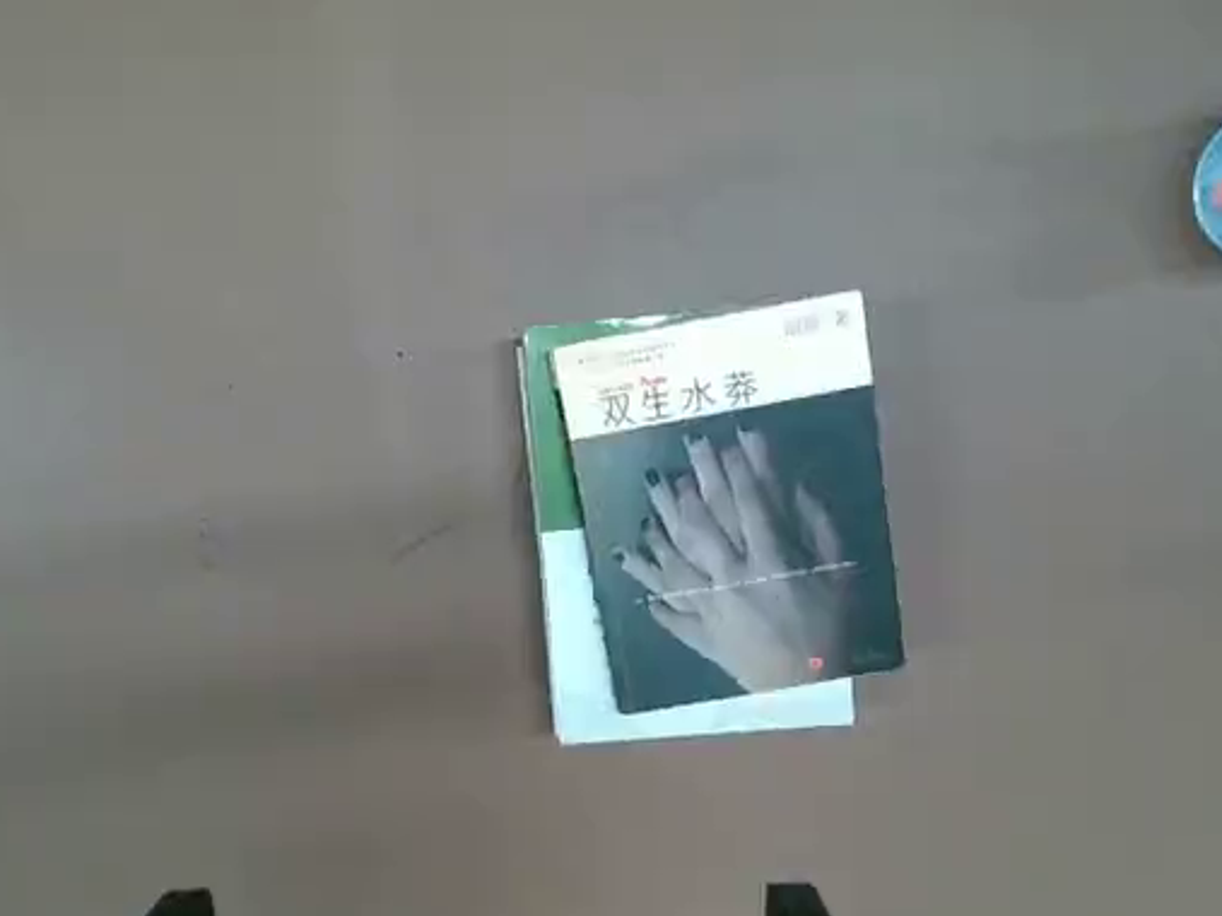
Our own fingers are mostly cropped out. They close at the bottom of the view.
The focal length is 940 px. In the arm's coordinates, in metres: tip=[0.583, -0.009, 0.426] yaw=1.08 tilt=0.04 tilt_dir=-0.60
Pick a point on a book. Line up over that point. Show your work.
Book: pixel (726, 427)
Going straight down, the gripper lands at: (540, 552)
Offset right in the image ≈ 0.101 m
Offset up in the image ≈ 0.070 m
Image right, in the arm's axes = (cos(yaw), sin(yaw)) = (cos(1.08), sin(1.08)) = (0.471, 0.882)
Image up, in the arm's axes = (-sin(yaw), cos(yaw)) = (-0.882, 0.471)
Move = offset right × image right + offset up × image up = 0.101 × (0.471, 0.882) + 0.070 × (-0.882, 0.471) = (-0.014, 0.122) m
Goal = tip + move = (0.583, -0.009) + (-0.014, 0.122) = (0.569, 0.113) m
Length of the move = √((-0.014)² + 0.122²) = 0.123 m
Lined up already (within 0.02 m)? 0.123 ≥ 0.02, so no
